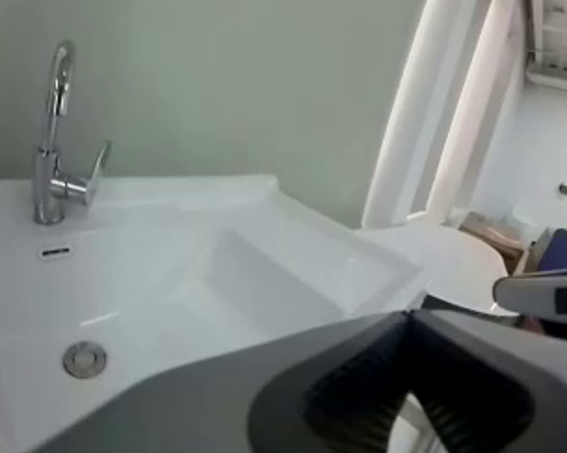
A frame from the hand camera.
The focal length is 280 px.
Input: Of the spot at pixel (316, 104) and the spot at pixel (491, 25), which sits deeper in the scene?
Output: spot at pixel (491, 25)
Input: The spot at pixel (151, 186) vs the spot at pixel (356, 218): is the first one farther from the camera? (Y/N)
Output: N
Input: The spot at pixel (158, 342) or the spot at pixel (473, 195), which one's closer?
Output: spot at pixel (158, 342)
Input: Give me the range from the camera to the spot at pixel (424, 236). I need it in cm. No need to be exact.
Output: 140
